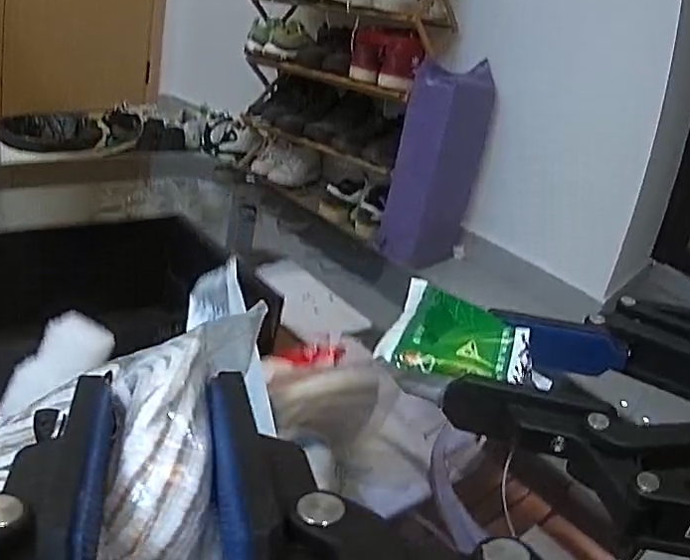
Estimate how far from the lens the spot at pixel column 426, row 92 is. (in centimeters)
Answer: 151.5 cm
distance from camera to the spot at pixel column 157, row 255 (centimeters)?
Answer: 38.5 cm
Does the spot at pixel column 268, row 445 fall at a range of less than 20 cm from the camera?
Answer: yes
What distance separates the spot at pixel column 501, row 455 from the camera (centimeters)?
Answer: 36.2 cm
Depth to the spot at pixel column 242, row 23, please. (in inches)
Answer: 89.6 in
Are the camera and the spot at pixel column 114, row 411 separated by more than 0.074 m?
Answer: yes
